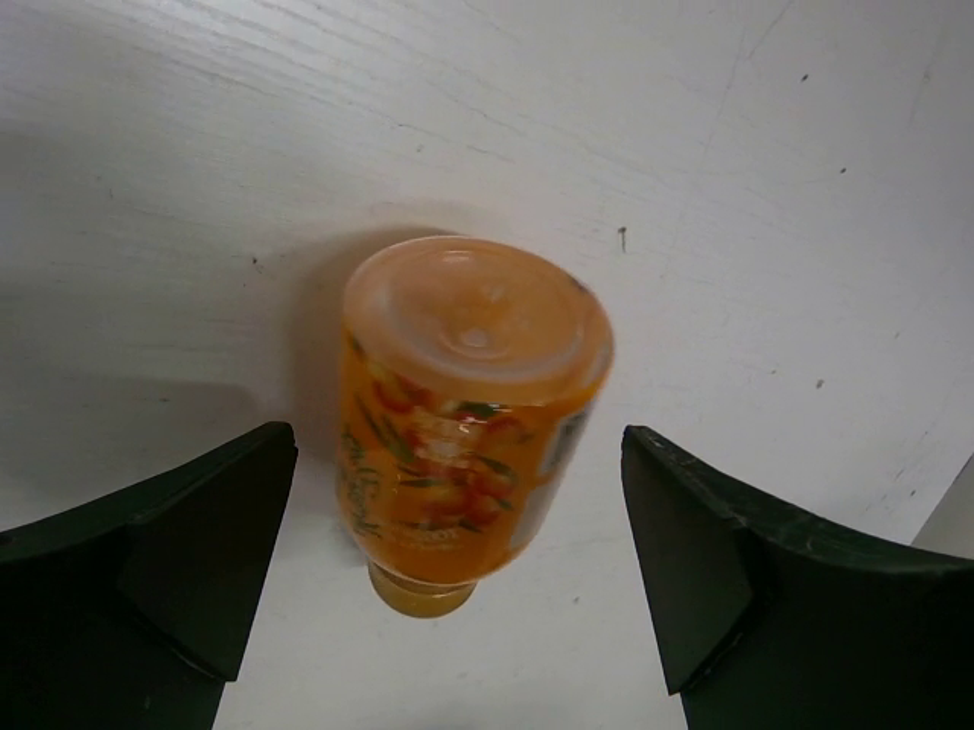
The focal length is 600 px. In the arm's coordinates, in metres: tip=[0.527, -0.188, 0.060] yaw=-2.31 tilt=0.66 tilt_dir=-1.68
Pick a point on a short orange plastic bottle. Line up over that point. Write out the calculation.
Short orange plastic bottle: at (464, 397)
Spot straight below the gripper: (454, 437)
Error right in the picture ~ -0.010 m
Error up in the picture ~ 0.027 m
Picture right, in the arm's axes = (cos(yaw), sin(yaw)) = (cos(-2.31), sin(-2.31)) = (-0.674, -0.739)
Picture up, in the arm's axes = (-sin(yaw), cos(yaw)) = (0.739, -0.674)
Move = error right * picture right + error up * picture up = -0.010 * (-0.674, -0.739) + 0.027 * (0.739, -0.674) = (0.027, -0.011) m
Target = tip + move = (0.527, -0.188) + (0.027, -0.011) = (0.554, -0.199) m
Distance to move = sqrt(0.027**2 + (-0.011)**2) = 0.029 m
Already lined up (within 0.02 m)? 0.029 >= 0.02, so no
